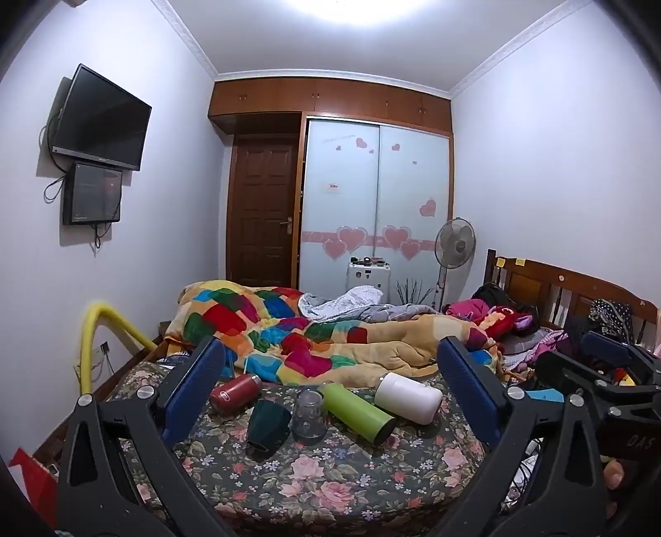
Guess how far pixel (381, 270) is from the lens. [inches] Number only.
80.8
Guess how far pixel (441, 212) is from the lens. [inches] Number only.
91.8
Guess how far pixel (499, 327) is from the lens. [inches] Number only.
38.9
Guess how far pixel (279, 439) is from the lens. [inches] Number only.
15.3
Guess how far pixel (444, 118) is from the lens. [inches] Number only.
84.9
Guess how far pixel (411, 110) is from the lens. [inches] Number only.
83.8
